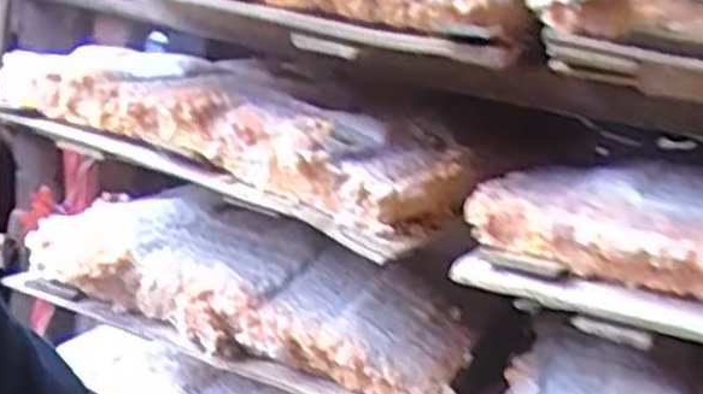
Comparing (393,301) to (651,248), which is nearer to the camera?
(651,248)

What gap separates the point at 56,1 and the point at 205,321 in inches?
8.54

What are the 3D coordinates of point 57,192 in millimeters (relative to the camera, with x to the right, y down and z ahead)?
(-169, -3, 508)

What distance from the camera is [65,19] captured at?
0.503m

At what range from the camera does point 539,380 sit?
1.299 ft

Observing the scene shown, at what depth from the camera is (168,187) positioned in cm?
50.5

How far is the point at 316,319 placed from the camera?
40.9 centimetres

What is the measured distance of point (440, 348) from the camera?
0.421 meters

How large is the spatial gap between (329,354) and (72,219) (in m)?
0.196

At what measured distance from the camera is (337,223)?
1.120 ft

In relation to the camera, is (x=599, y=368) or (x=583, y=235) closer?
(x=583, y=235)

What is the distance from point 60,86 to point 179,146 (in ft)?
0.225

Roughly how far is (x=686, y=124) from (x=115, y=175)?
0.320 m

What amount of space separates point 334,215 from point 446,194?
57mm

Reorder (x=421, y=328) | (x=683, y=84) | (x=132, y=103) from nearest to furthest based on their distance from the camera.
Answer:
(x=683, y=84), (x=132, y=103), (x=421, y=328)

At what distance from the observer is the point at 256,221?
491 millimetres

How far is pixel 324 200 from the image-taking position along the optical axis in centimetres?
35.2

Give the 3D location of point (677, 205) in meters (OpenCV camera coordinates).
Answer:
(0.127, 0.003, 0.339)

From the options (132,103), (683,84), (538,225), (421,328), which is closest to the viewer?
(683,84)

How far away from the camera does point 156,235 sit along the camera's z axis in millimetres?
443

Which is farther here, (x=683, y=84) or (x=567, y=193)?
(x=567, y=193)

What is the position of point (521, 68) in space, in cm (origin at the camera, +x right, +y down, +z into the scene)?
(7.5, -5.7, 38.8)

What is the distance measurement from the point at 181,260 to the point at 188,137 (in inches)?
3.06
